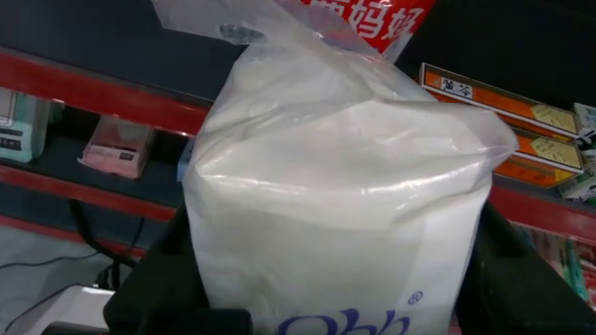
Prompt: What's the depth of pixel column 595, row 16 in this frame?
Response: ~0.482 meters.

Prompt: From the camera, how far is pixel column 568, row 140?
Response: ~0.363 meters.

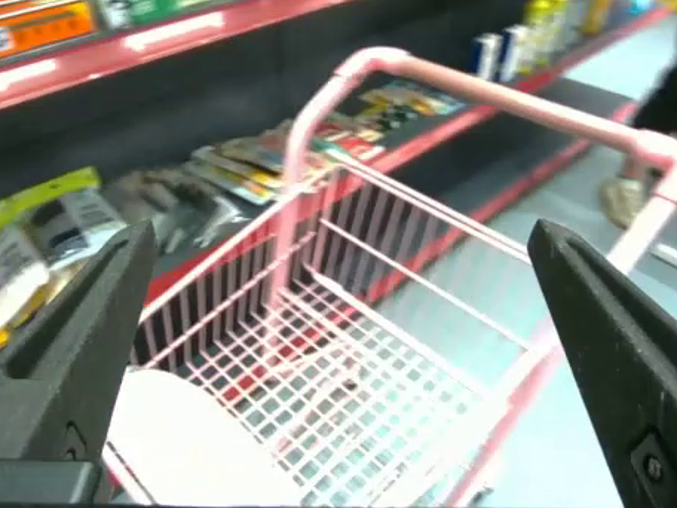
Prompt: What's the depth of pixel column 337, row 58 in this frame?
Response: ~1.289 meters.

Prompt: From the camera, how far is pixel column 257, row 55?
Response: ~1.131 meters.

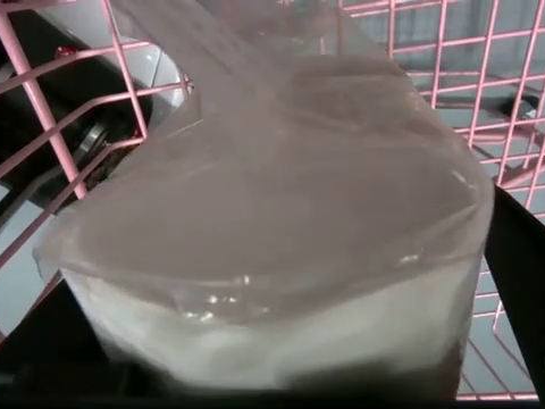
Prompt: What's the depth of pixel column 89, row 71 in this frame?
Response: ~0.563 meters.

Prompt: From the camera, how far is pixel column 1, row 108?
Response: ~0.581 meters.

